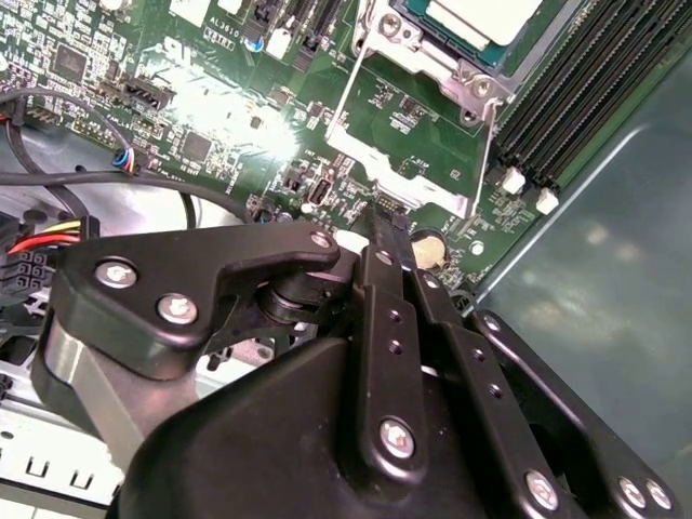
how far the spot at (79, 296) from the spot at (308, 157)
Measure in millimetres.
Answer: 146 millimetres
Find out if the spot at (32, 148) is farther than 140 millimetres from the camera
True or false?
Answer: true
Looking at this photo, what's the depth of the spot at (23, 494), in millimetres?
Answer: Depth: 195 millimetres.
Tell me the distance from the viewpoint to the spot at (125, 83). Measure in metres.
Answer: Estimated at 0.176 metres.
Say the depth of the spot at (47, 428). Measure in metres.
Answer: 0.172 metres or so.
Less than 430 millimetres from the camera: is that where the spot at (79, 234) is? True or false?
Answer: true
